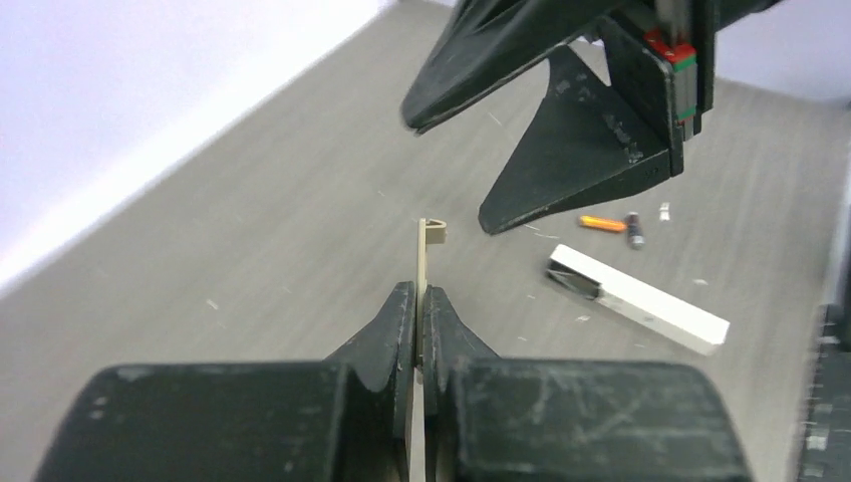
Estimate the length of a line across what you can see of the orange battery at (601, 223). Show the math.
Physical size ≈ 4.9 cm
Endpoints: (579, 220), (626, 228)
Apparent size = √((626 − 579)² + (228 − 220)²) = 48 px
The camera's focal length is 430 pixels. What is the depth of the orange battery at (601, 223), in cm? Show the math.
Depth = focal length × physical size ÷ apparent size = 430 × 4.9 ÷ 48 = 43.9 cm
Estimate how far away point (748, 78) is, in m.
0.596
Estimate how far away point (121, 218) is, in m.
0.515
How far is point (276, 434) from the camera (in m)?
0.032
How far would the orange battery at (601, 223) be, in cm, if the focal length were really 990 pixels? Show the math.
Depth = focal length × physical size ÷ apparent size = 990 × 4.9 ÷ 48 = 101.1 cm
